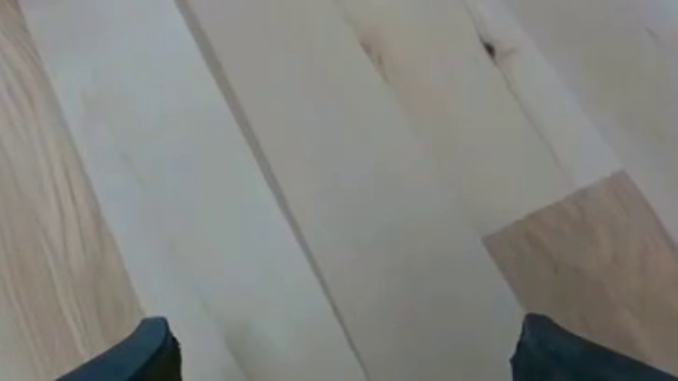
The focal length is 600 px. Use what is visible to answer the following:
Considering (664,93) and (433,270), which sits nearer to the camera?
(433,270)

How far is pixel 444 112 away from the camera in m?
0.177

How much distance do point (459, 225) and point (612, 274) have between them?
1.60 inches

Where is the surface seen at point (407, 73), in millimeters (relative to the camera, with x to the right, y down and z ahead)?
(19, -34, 181)

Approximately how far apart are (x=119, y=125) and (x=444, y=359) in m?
0.109

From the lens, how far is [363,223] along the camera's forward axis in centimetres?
16.1

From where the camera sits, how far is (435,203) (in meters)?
0.165

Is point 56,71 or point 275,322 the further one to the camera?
point 56,71

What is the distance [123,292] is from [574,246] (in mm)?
118

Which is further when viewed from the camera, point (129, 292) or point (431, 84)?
point (431, 84)

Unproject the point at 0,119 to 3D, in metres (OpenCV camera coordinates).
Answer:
(-0.097, -0.020, 0.167)

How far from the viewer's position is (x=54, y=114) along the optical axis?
169mm

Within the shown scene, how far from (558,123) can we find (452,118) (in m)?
0.030

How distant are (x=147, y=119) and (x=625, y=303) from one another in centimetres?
13.7

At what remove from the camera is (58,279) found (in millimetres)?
150

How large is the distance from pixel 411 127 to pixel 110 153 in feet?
0.278

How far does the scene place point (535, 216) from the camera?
0.165 m

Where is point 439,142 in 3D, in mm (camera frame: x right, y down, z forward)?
(27, -13, 173)

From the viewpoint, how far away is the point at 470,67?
18.4 cm

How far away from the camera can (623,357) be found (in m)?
0.089

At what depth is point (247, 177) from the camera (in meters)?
0.165
